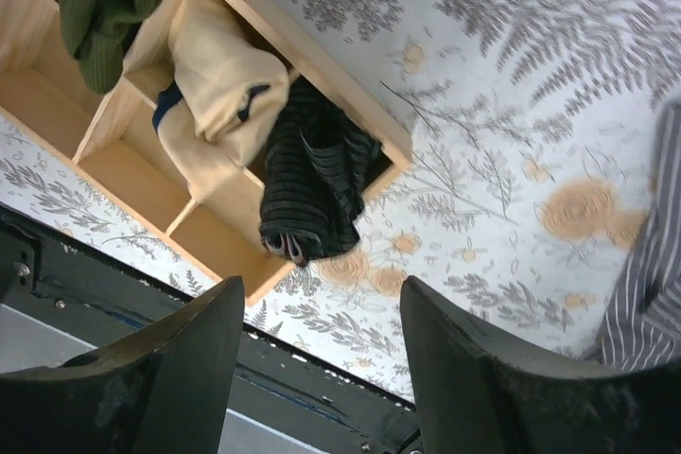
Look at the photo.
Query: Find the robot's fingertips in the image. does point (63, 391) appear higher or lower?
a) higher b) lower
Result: b)
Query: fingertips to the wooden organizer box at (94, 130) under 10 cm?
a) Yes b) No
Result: b)
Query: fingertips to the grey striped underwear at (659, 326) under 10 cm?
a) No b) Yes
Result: a)
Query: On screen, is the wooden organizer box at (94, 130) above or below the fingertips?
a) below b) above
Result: b)
